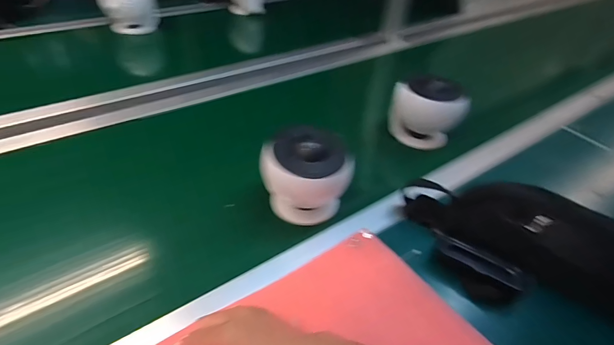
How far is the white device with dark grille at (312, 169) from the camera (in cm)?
48.5
